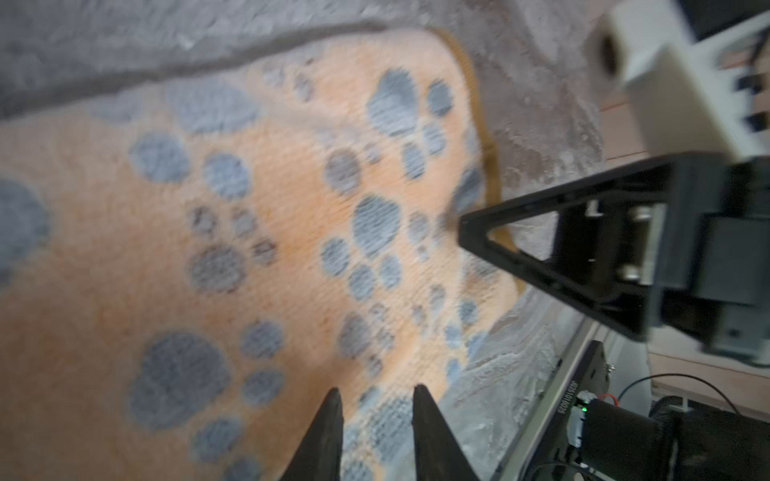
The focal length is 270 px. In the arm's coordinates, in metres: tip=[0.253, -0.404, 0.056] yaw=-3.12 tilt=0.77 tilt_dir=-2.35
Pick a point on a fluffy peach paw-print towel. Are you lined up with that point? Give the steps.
Fluffy peach paw-print towel: at (234, 263)
Where the gripper would land if it went straight down: (327, 368)
Offset right in the image ≈ -0.040 m
Offset up in the image ≈ 0.046 m
Image right, in the arm's axes = (cos(yaw), sin(yaw)) = (cos(-3.12), sin(-3.12)) = (-1.000, -0.022)
Image up, in the arm's axes = (-sin(yaw), cos(yaw)) = (0.022, -1.000)
Move = offset right × image right + offset up × image up = -0.040 × (-1.000, -0.022) + 0.046 × (0.022, -1.000) = (0.041, -0.045) m
Target = tip + move = (0.253, -0.404) + (0.041, -0.045) = (0.294, -0.449) m
Length of the move = √(0.041² + (-0.045)²) = 0.061 m
Lined up (within 0.02 m)? 0.061 ≥ 0.02, so no
